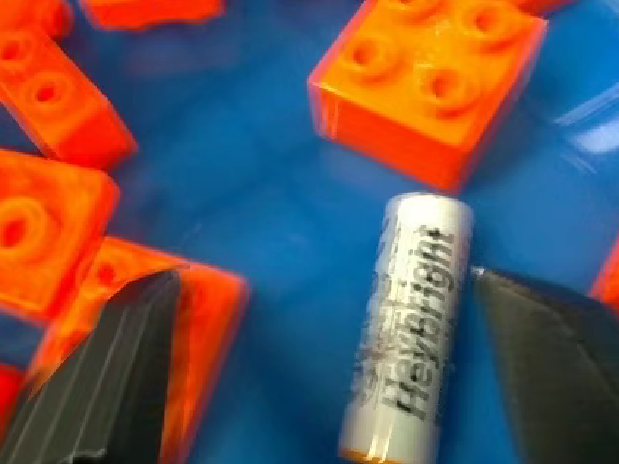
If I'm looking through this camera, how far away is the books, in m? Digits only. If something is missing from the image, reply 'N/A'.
N/A
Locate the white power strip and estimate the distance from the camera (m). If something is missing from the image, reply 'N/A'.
N/A
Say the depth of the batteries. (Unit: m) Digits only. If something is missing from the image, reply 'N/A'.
0.100
